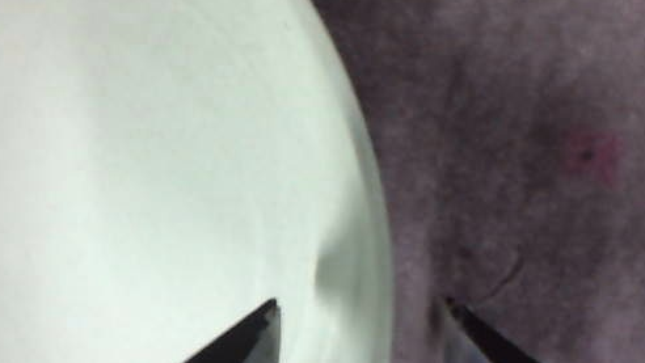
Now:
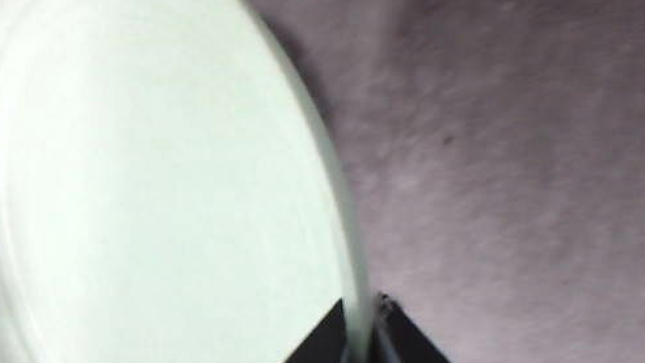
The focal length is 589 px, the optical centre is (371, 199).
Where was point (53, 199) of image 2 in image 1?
out of view
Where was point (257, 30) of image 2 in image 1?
moved
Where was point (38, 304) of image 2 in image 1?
out of view
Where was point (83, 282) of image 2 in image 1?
out of view
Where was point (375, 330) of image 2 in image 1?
on the gripper
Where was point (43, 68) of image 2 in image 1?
out of view
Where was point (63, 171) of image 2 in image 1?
out of view
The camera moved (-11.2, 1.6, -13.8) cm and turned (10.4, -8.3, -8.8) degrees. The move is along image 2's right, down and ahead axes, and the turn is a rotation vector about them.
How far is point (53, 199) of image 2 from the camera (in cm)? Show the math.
Same point in image 1: out of view, so can't triangulate
Depth ≈ 21.4 cm
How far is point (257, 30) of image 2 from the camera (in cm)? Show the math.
Same point in image 1: it moved, so can't triangulate
Depth ≈ 11.5 cm
